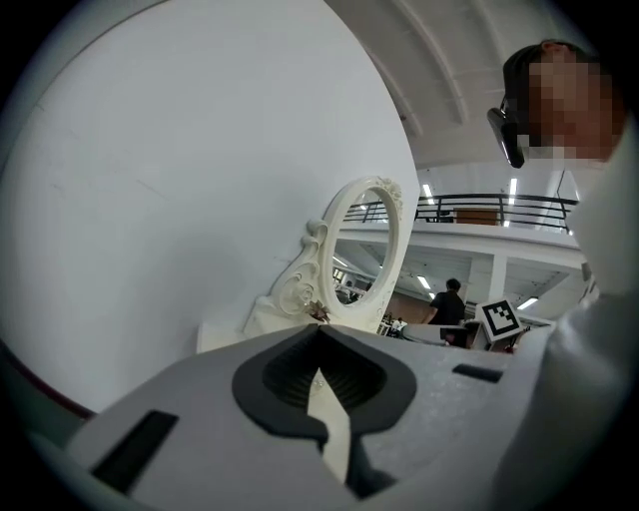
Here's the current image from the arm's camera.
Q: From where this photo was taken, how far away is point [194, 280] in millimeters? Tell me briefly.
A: It's roughly 309 mm from the lens.
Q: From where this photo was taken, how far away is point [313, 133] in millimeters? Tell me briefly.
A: It's roughly 447 mm from the lens.
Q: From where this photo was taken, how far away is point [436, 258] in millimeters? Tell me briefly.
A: It's roughly 3548 mm from the lens.
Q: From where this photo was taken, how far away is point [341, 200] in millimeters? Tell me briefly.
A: It's roughly 515 mm from the lens.
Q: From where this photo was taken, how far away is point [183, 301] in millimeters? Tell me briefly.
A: It's roughly 294 mm from the lens.
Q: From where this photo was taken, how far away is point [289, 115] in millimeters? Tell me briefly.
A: It's roughly 383 mm from the lens.
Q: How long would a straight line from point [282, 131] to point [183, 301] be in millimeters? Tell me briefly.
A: ~560 mm
